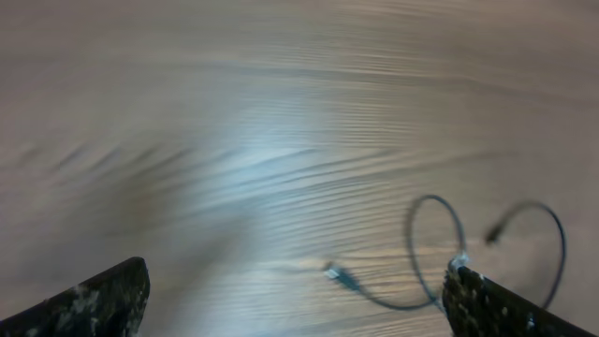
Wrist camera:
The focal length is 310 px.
Q: Nearer to camera: pixel column 168, row 278, or pixel column 334, row 229?
A: Pixel column 168, row 278
Q: Which object lies further away from the lens, pixel column 206, row 72 or pixel column 367, row 160?
A: Pixel column 367, row 160
Q: depth from camera for pixel column 425, row 226
In cm, please. No need to be exact. Say it as you would aloud.
A: Thirty-eight centimetres
Q: What's the distance from my viewpoint to pixel column 319, row 268, in cm? No need to be exact. Say it as you would aloud.
A: Thirty-four centimetres
